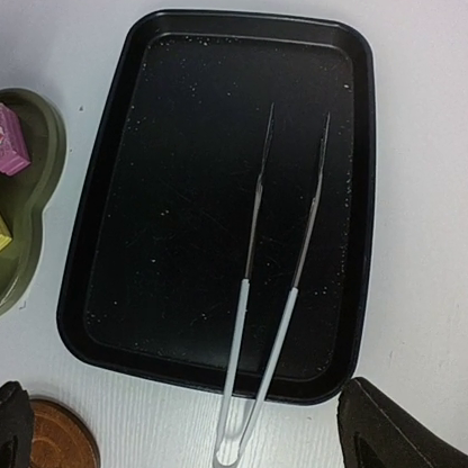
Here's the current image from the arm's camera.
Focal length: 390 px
The pink cake near (9, 159) has a depth from the camera of 33.8 cm.
Width-wise, the black tray comes in at 23.9 cm.
The range from the camera to the black tray is 32.6 cm.
